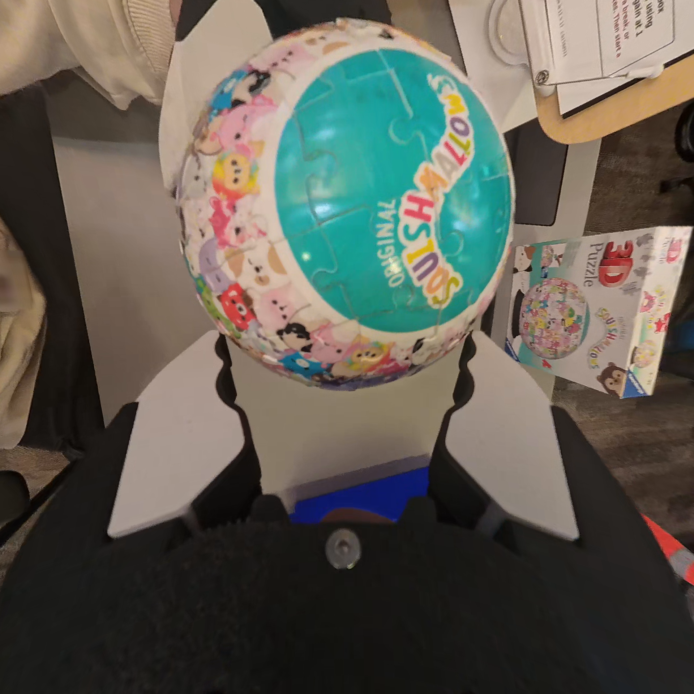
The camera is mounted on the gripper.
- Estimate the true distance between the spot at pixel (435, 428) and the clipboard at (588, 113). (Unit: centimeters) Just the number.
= 46.1
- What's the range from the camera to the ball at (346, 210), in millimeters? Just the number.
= 71
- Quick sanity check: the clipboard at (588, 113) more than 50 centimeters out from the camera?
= No.
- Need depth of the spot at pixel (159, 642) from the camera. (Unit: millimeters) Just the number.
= 40
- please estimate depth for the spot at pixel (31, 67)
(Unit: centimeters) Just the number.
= 24.9
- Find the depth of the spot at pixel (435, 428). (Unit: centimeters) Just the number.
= 53.0
